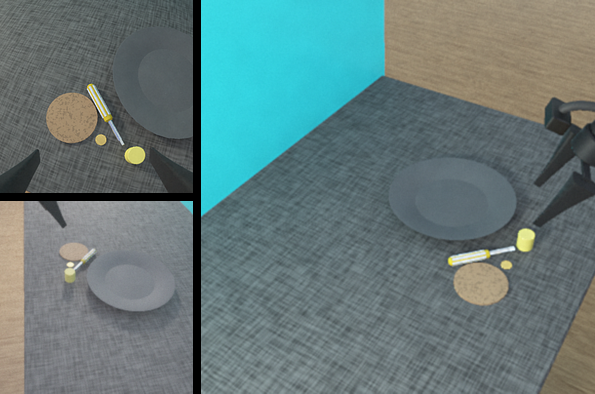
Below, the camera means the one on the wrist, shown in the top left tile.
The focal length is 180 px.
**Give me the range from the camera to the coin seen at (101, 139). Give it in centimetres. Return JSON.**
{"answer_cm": 30.9}

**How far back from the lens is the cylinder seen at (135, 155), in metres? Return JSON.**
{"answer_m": 0.273}

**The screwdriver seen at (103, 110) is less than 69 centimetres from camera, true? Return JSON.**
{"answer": true}

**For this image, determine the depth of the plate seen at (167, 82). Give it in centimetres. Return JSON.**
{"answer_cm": 34.7}

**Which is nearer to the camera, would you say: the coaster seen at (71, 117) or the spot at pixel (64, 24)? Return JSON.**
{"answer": "coaster seen at (71, 117)"}

